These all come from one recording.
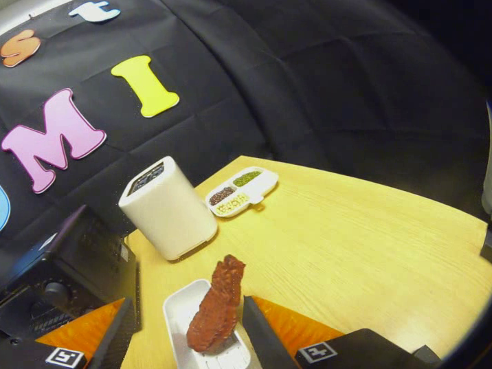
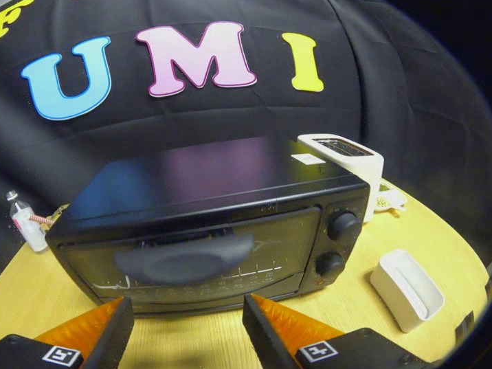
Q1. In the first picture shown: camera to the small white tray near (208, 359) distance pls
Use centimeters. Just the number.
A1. 15.8

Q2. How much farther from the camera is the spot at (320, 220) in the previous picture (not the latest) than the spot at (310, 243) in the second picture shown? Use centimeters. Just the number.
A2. 12.1

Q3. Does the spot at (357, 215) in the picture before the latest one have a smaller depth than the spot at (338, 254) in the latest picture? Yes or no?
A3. No.

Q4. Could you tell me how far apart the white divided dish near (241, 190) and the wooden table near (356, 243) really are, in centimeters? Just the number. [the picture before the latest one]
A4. 27.2

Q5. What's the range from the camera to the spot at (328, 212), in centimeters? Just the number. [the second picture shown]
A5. 18.0

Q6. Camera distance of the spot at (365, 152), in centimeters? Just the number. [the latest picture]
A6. 41.0

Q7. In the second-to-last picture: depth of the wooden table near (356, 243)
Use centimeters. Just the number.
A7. 24.1

